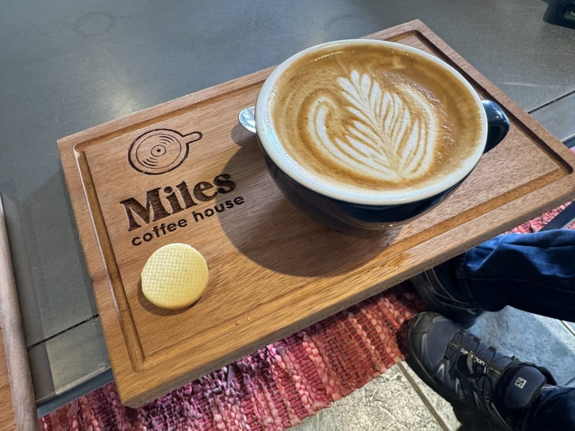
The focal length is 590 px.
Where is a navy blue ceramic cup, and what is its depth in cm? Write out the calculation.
Position in the image: (366, 203)
Edge pixels: (270, 172), (501, 140)
Size in pixels = √((501 − 270)² + (172 − 140)²) = 233 px
Actual size ≈ 11.7 cm
Distance = focal length × actual size / size in pixels = 590 × 11.7 / 233 = 29.6 cm
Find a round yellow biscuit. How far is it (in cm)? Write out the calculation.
Position in the image: (174, 276)
Edge pixels: (146, 298), (201, 255)
Size in pixels = √((201 − 146)² + (298 − 255)²) = 70 px
Actual size ≈ 3.8 cm
Distance = focal length × actual size / size in pixels = 590 × 3.8 / 70 = 32.0 cm
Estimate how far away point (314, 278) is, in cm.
32.4
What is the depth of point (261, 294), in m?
0.318
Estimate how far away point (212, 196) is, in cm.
35.3
